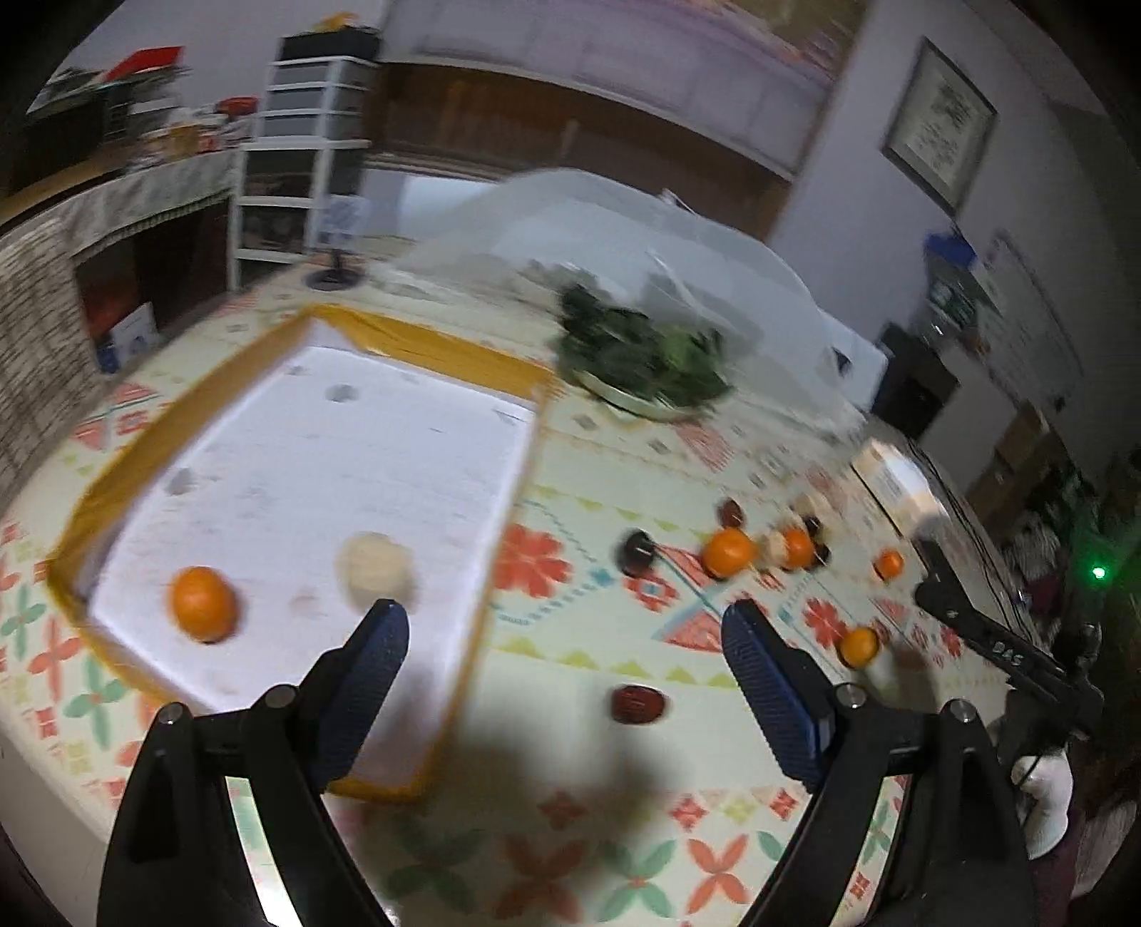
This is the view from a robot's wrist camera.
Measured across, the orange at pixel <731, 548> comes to 0.038 m.
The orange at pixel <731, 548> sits 0.279 m from the camera.
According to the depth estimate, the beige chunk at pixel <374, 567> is 0.182 m from the camera.
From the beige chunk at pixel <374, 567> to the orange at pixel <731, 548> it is 0.220 m.
